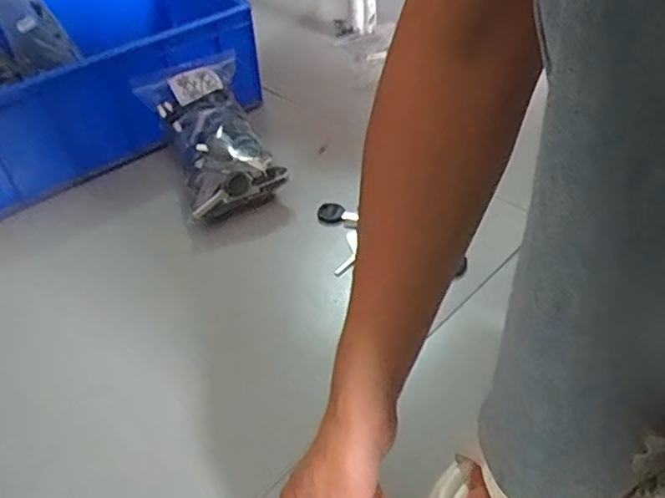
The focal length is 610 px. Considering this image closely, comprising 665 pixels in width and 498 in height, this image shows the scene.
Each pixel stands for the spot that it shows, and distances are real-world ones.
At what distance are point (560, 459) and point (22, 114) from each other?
2.087 ft

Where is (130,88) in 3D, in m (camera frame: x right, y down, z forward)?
(-0.235, -0.187, 0.709)

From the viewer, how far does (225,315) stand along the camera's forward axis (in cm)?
66.1

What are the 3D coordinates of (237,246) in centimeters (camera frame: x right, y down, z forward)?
(-10.3, -0.2, 65.7)

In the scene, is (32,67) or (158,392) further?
(32,67)

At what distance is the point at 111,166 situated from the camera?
76.6 cm

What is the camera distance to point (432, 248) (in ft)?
1.085

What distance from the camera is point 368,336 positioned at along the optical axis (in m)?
0.344

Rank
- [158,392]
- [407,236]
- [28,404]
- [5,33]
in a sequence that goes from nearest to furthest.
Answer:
[407,236] → [28,404] → [158,392] → [5,33]

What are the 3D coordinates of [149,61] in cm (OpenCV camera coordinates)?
(-21.0, -21.5, 69.7)

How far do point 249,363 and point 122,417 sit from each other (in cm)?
14.3

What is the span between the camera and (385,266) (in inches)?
12.97

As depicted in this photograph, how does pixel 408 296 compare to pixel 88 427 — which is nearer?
pixel 408 296

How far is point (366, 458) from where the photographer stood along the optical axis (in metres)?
0.346

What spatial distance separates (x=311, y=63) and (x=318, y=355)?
1.542ft

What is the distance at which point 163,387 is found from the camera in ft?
2.144

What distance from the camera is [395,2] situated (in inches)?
37.76

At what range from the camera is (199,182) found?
651mm

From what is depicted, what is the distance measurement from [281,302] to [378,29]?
19.34 inches

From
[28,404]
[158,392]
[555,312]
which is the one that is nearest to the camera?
[555,312]

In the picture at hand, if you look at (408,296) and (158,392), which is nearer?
(408,296)

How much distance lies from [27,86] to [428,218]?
0.513 m

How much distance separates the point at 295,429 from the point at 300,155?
1.047 feet
